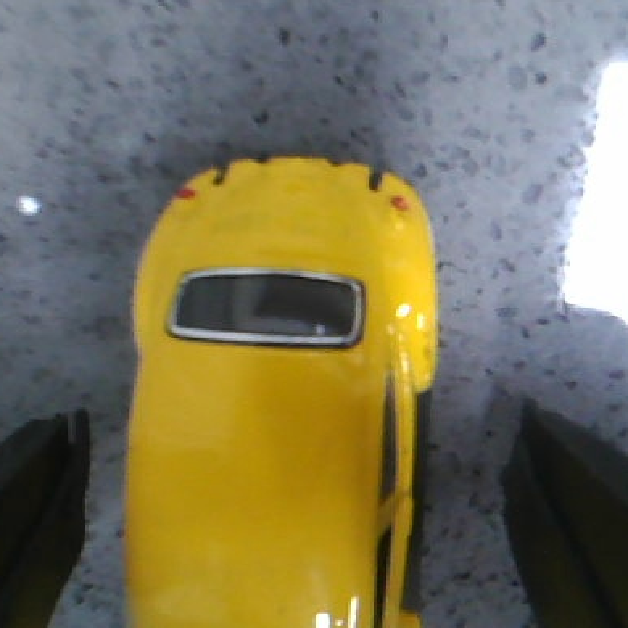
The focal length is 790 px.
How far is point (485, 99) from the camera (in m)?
0.130
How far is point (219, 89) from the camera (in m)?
0.138
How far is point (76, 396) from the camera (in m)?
0.149
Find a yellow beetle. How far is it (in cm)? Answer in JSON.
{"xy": [284, 303], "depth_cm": 10.6}
